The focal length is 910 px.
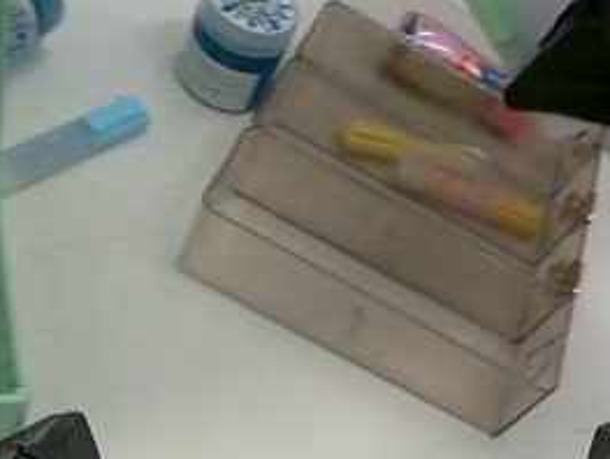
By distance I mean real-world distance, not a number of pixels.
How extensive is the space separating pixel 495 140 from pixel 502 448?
0.267 metres

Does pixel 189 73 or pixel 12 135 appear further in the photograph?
pixel 189 73

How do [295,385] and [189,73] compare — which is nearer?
[295,385]

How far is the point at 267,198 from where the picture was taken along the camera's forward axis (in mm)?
607

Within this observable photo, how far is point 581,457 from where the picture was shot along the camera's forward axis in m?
0.566

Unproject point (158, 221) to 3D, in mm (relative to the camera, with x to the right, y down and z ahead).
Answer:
(-88, -4, 566)

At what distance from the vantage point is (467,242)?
2.136 feet

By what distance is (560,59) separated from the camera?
0.499 metres

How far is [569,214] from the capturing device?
0.659 m

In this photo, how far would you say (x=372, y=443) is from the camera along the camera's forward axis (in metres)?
0.518

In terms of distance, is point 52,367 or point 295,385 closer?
point 52,367

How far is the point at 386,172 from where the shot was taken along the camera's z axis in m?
0.660

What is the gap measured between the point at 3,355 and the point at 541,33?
2.141ft

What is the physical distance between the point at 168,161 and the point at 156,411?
0.180 meters

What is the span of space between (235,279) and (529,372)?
0.622 ft

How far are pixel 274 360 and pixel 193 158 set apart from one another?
0.503ft

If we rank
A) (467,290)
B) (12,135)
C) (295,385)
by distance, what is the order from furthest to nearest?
(467,290), (12,135), (295,385)

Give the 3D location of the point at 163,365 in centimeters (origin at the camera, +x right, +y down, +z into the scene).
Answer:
(-7.7, 7.5, 50.4)

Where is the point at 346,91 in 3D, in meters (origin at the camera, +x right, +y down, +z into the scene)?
(0.033, -0.102, 0.704)

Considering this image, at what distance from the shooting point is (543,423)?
573 millimetres

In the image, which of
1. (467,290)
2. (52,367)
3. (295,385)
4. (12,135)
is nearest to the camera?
(52,367)

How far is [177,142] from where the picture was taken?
611 millimetres

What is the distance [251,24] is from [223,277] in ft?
0.543
